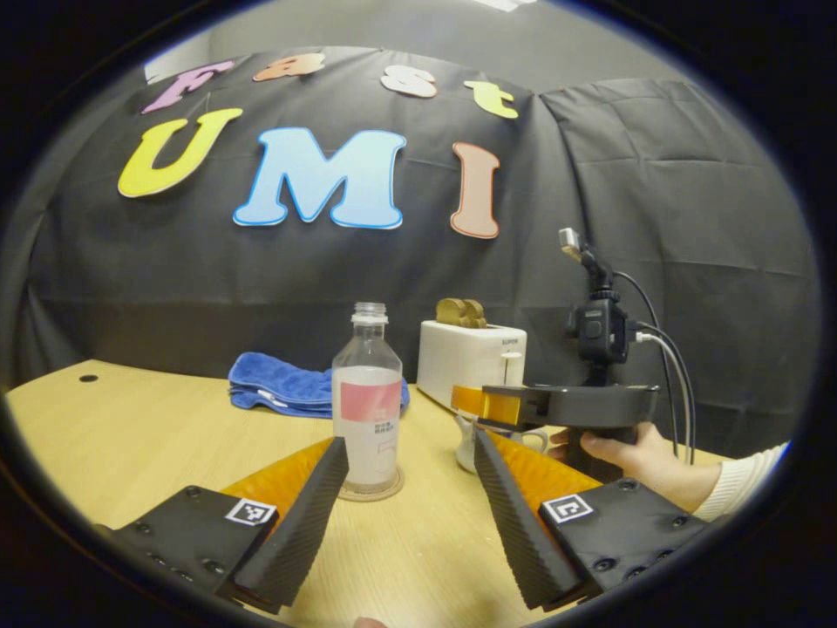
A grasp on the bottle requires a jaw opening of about 5.9 centimeters.
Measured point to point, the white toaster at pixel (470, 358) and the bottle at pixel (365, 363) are 26.8 centimeters apart.
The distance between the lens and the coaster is 22.5 centimeters.
